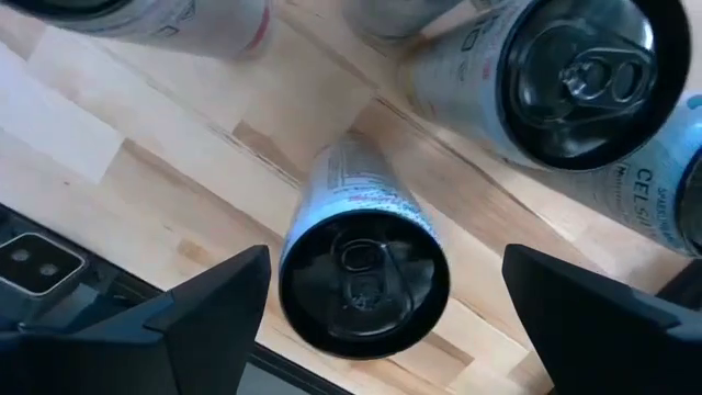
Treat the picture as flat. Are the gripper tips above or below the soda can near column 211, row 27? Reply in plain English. The gripper tips appear below the soda can near column 211, row 27 in the picture.
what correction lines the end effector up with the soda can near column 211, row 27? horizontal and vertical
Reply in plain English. Before approaching the soda can near column 211, row 27, the arm must first move 65 mm left and 69 mm up.
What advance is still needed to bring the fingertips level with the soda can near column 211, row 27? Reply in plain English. In the gripper's forward direction, the gap from the tips to the soda can near column 211, row 27 measures 50 mm.
